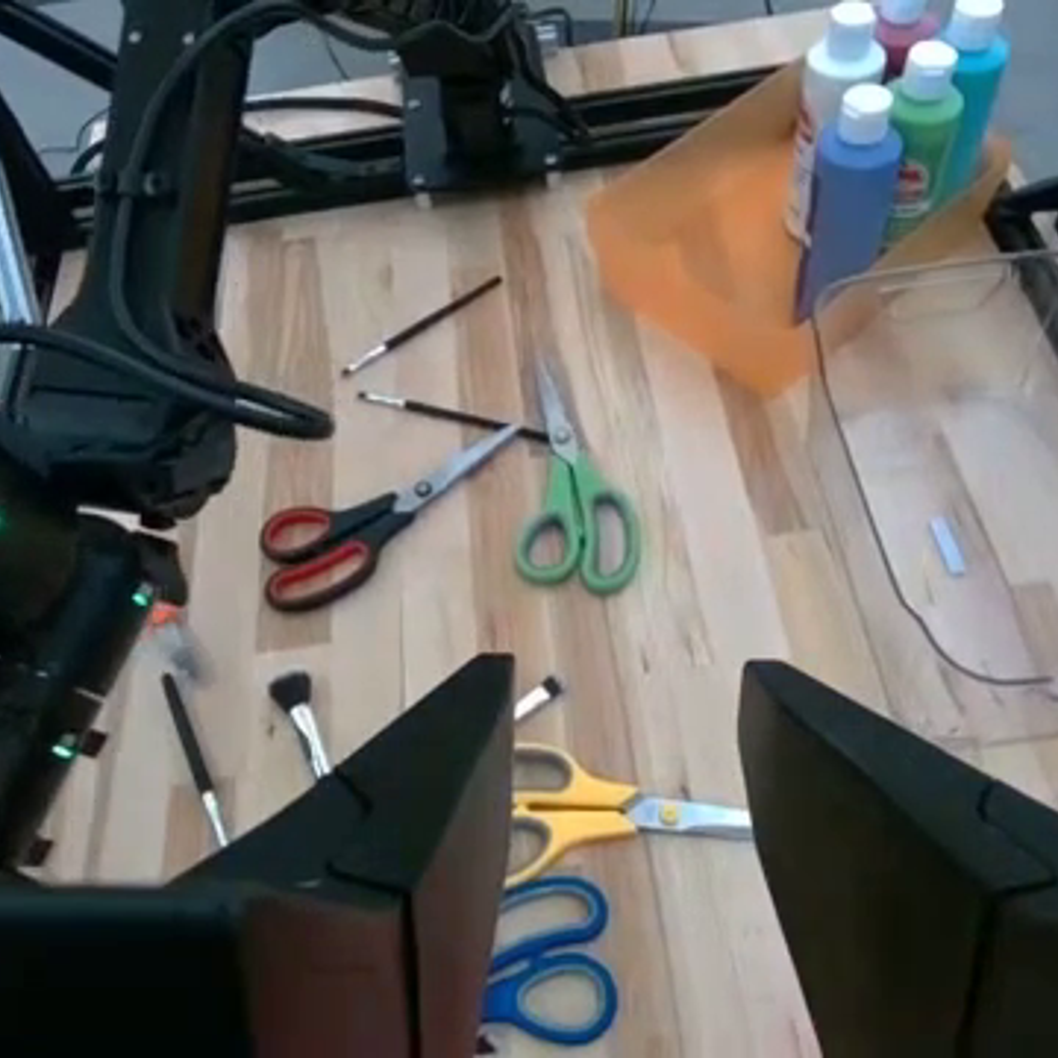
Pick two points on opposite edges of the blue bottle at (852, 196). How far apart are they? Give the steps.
Physical span ~ 11.4 cm
Edge pixels: (841, 277), (869, 85)
Span in the image = sqrt((869 - 841)**2 + (277 - 85)**2) = 194 px
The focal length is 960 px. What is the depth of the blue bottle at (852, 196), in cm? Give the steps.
Distance from the camera = focal length * physical span / span in the image = 960 * 11.4 / 194 = 56.4 cm
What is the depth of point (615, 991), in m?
0.448
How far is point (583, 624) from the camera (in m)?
0.561
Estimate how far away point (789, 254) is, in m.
0.707
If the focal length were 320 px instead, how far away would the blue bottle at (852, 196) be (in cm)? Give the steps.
Distance from the camera = focal length * physical span / span in the image = 320 * 11.4 / 194 = 18.8 cm
